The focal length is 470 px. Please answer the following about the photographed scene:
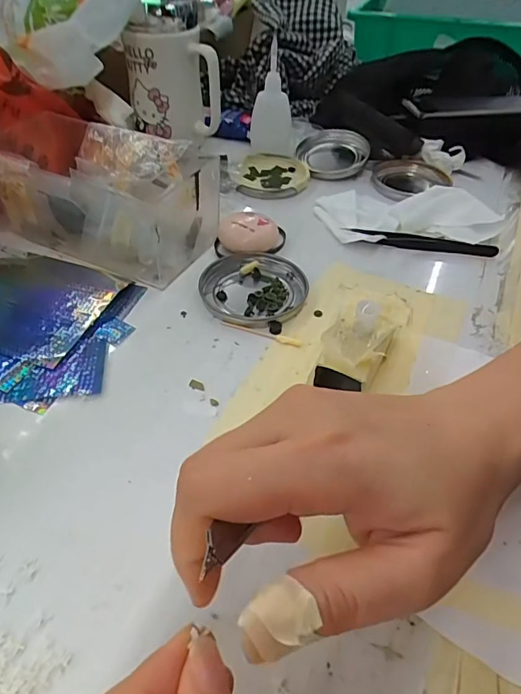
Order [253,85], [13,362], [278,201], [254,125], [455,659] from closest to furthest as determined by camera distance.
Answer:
[455,659] < [13,362] < [278,201] < [254,125] < [253,85]

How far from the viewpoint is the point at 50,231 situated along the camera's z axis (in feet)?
1.246

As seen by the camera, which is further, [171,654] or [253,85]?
[253,85]

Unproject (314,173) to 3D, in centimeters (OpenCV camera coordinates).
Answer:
(5.6, -17.9, 49.0)

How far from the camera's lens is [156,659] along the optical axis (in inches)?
5.21

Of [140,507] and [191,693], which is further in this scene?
[140,507]

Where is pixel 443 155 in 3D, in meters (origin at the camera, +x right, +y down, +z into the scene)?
(0.198, -0.207, 0.513)

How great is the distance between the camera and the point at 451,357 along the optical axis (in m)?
0.317

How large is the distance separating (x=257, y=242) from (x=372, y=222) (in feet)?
0.369

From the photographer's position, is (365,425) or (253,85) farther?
(253,85)

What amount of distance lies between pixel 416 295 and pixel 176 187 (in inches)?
7.69

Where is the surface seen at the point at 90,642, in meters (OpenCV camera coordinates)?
(-0.070, 0.122, 0.195)

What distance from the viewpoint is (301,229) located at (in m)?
0.426

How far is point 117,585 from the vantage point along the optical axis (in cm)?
21.0

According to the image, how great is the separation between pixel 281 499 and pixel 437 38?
904 mm

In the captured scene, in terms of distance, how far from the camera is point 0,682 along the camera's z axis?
18.3cm

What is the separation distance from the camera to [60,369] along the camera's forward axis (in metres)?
0.297

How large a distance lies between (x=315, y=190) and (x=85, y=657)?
416 mm

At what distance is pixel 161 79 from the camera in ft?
1.520

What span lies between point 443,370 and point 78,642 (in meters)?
0.251

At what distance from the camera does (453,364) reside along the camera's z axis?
0.313 meters

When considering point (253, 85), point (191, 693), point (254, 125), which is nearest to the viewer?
point (191, 693)

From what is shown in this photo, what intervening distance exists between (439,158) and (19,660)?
1.778ft
